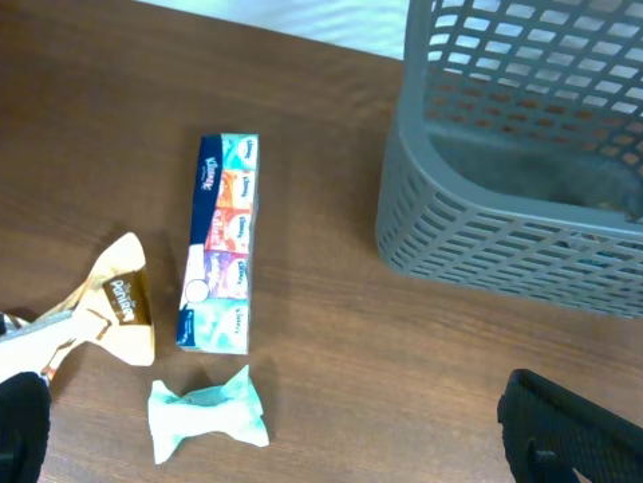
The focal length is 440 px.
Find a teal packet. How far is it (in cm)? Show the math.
Position in the image: (221, 408)
Edges: (148, 423), (261, 404)
Size in pixels = √((261 − 148)² + (423 − 404)²) = 115 px
Actual size ≈ 11.5 cm
Distance = focal length × actual size ÷ size in pixels = 440 × 11.5 ÷ 115 = 44.0 cm
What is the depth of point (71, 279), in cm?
52.2
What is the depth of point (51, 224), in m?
0.547
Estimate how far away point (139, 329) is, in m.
0.472
